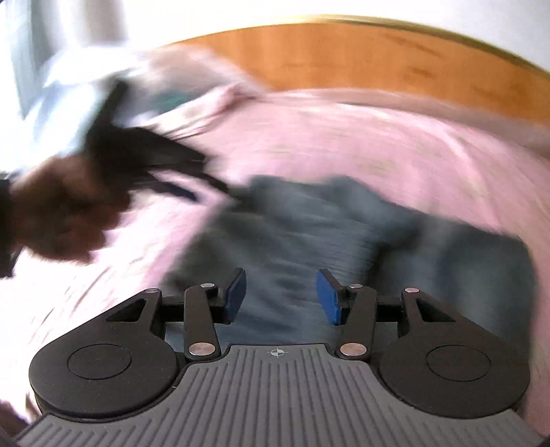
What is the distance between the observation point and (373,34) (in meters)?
0.359

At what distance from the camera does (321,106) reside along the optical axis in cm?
51.8

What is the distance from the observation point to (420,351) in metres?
0.056

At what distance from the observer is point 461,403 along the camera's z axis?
0.037 meters

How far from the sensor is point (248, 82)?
51.6cm

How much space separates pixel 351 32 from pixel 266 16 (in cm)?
19.2

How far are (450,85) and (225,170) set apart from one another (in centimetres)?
45.9

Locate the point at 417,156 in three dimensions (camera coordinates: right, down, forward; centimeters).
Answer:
(25.6, -14.1, 41.8)

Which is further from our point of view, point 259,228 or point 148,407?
point 259,228

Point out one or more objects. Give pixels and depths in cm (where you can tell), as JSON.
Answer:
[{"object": "cloth", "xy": [309, 234]}, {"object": "headboard", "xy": [343, 58], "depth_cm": 42.1}]

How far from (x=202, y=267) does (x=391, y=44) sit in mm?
496

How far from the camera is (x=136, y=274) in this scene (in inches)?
11.02

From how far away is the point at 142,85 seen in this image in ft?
1.822

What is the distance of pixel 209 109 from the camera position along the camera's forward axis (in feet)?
1.758

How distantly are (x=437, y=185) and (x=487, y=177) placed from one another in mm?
138

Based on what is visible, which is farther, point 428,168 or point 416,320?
point 428,168

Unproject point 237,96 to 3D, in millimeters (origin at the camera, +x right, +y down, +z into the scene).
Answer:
(-106, -328, 555)
